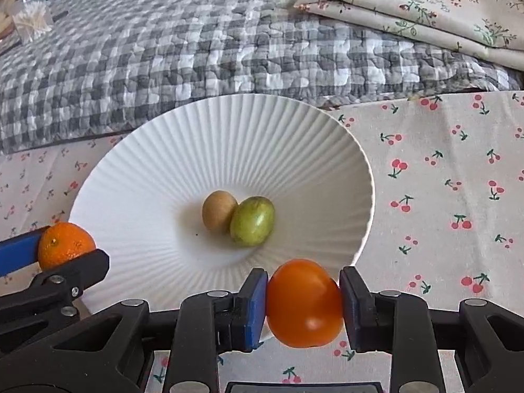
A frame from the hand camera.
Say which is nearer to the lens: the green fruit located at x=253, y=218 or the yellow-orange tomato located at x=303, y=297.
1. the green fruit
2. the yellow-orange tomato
2
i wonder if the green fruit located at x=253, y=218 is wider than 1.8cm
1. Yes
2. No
1
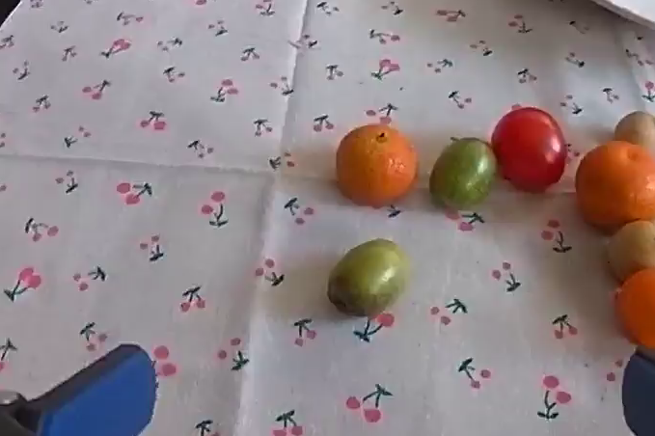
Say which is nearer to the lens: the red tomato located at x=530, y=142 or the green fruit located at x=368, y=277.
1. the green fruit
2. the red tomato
1
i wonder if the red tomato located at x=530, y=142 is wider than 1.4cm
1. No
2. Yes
2
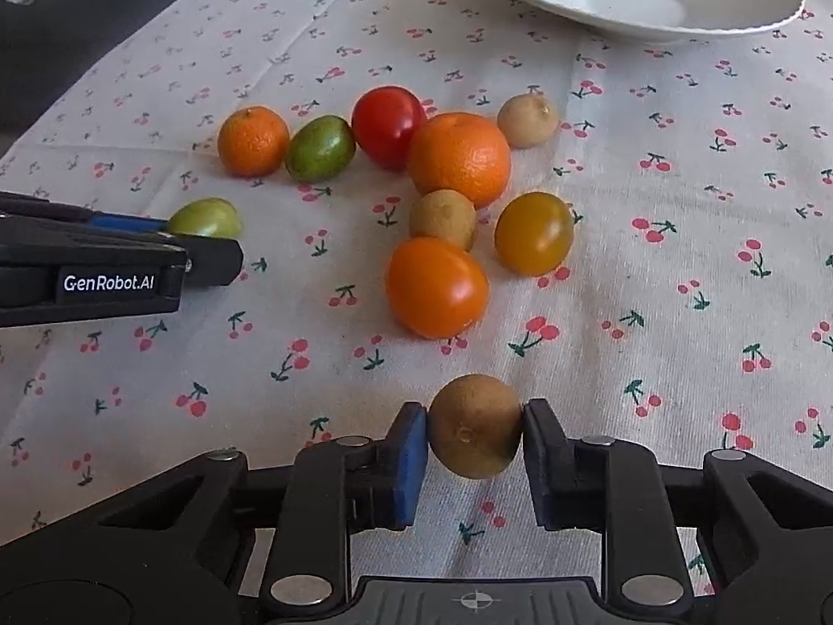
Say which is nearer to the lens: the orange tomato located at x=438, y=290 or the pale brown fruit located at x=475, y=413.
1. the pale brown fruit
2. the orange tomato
1
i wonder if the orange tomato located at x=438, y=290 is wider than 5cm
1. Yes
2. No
2
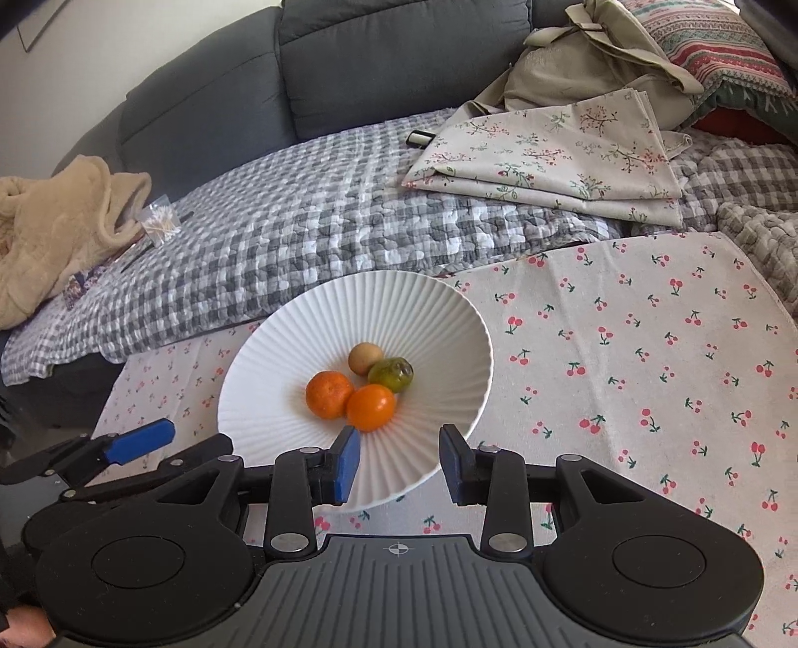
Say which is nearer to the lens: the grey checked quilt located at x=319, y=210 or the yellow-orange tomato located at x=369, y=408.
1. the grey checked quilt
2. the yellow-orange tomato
2
